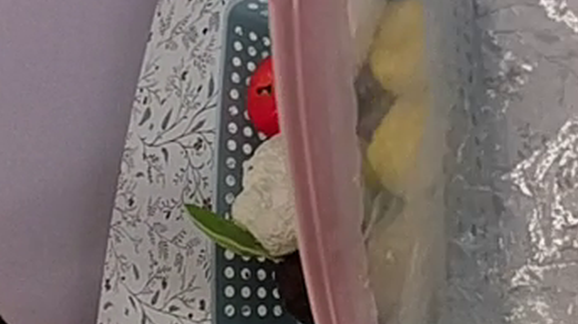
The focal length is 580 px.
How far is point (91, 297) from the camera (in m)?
0.751
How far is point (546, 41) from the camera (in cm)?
37.5
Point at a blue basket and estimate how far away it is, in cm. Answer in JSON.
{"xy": [253, 323], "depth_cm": 41.8}
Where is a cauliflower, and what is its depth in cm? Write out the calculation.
Position in the image: (265, 208)
Edge pixels: (257, 149), (268, 252)
Span in pixels = √((268 - 257)² + (252 - 149)²) = 104 px
Actual span ≈ 7.2 cm
Depth = focal length × actual span / span in pixels = 580 × 7.2 / 104 = 40.2 cm
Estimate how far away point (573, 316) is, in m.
0.312
